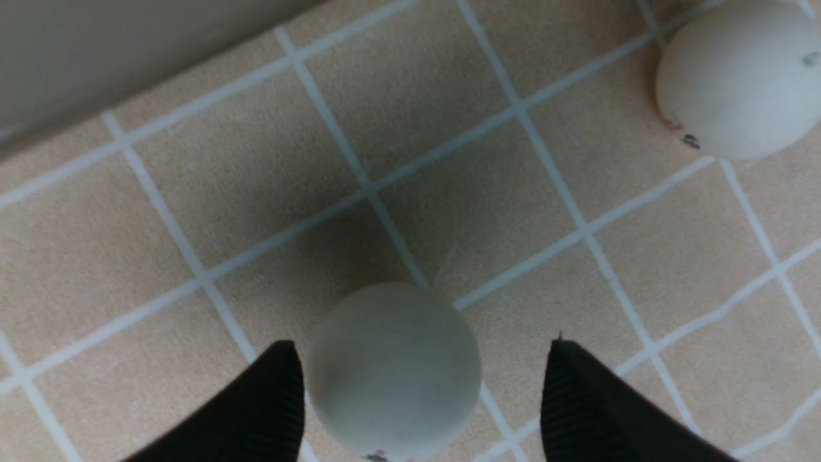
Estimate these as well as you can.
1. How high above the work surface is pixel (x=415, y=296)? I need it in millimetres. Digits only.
26
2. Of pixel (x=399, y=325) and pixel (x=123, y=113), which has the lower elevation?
pixel (x=123, y=113)
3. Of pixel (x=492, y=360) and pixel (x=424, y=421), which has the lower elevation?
pixel (x=492, y=360)
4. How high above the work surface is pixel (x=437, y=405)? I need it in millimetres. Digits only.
37
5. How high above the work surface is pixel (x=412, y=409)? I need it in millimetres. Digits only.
37
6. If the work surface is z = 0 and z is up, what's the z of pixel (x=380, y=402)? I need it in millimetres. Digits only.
36
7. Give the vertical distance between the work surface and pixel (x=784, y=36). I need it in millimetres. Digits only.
37
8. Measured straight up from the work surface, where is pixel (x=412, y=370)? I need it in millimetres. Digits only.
37
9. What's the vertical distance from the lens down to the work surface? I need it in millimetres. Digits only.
152
